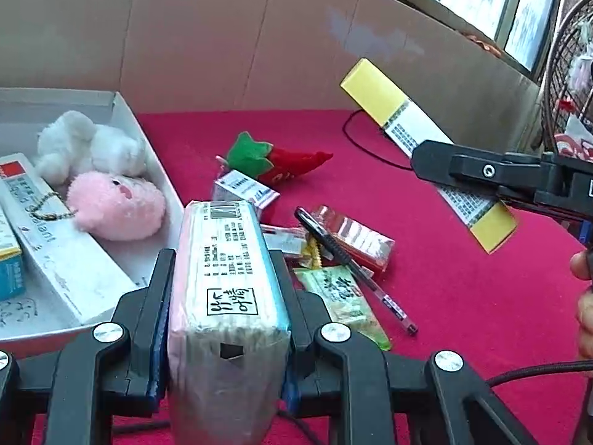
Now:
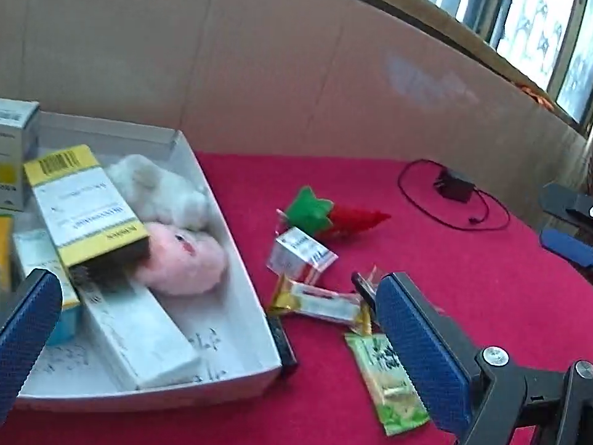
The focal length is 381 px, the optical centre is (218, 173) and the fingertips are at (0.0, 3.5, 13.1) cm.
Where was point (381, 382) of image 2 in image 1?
[335, 312]
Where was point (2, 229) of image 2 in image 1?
out of view
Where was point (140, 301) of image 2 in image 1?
[81, 245]
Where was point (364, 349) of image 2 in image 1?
[315, 281]
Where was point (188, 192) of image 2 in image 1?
[122, 139]
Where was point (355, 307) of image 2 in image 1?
[301, 241]
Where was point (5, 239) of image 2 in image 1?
out of view
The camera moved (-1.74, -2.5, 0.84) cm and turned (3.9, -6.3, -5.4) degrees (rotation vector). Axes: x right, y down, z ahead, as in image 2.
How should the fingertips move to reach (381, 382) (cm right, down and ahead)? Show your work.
Same point in image 1: (335, 312)
Lens distortion: too large to triangulate
Depth by eye ≈ 22.5 cm
Right of the camera ≈ 11.7 cm
Down from the camera ≈ 15.0 cm
From the fingertips = (right, down, depth) − fingertips = (11.7, 15.0, 22.5) − (0.0, 3.5, 13.1) = (11.7, 11.5, 9.4) cm
Between the fingers? no
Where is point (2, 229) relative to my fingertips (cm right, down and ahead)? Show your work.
Same point in image 1: out of view, so can't triangulate
Depth by eye ≈ 23.0 cm
Right of the camera ≈ -14.8 cm
Down from the camera ≈ 3.9 cm
From the fingertips = (right, down, depth) − fingertips = (-14.8, 3.9, 23.0) − (0.0, 3.5, 13.1) = (-14.8, 0.4, 9.9) cm
Between the fingers? no
